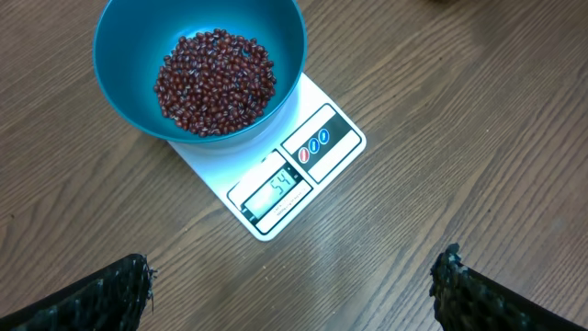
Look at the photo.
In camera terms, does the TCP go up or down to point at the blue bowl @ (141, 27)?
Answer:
up
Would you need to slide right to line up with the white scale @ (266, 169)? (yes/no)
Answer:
no
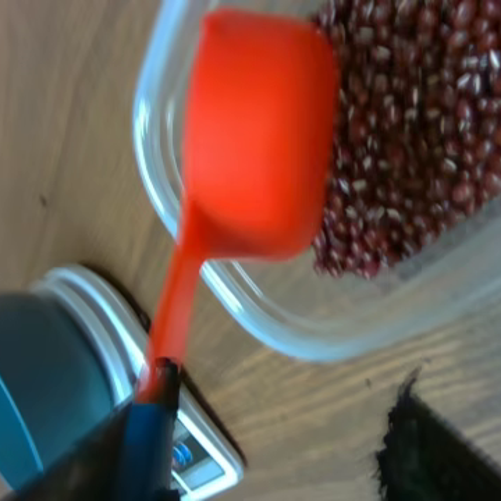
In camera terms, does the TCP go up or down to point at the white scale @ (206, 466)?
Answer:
down
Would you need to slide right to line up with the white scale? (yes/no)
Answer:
no
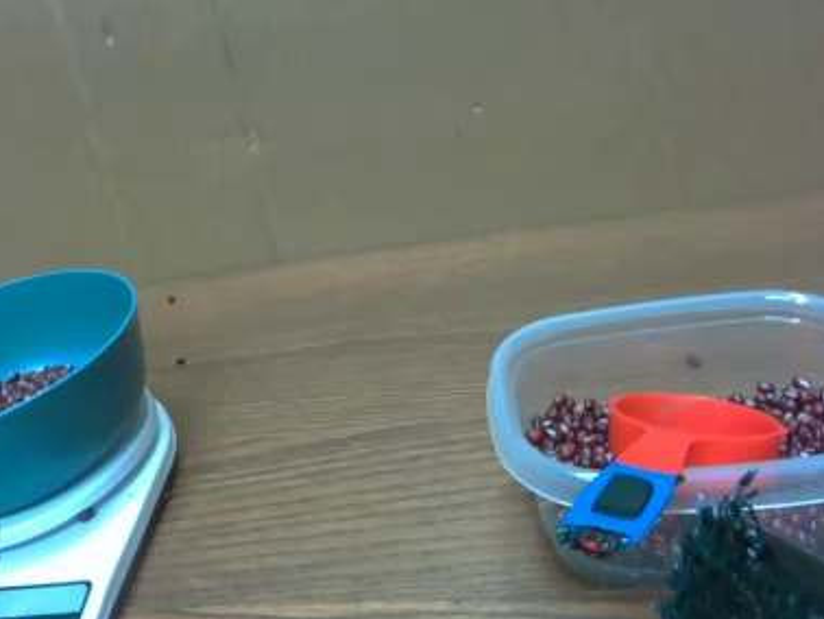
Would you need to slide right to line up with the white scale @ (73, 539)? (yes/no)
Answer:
no
